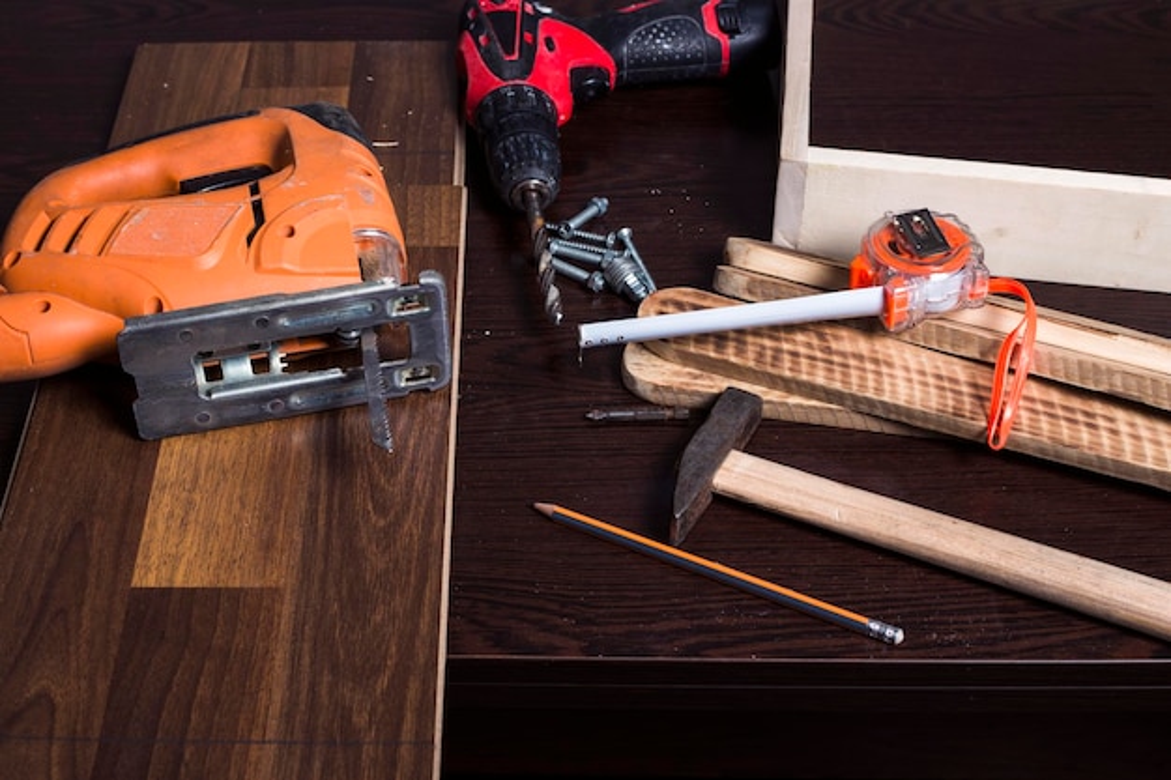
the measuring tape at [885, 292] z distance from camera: 109.4 cm
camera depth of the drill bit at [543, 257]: 116.6 cm
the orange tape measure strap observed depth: 109.8 cm
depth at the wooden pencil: 104.8 cm
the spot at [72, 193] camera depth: 114.2 cm
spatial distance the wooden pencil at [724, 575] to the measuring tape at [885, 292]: 16.3 cm
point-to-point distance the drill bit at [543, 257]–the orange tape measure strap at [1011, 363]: 24.5 cm
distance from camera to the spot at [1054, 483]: 108.7 cm
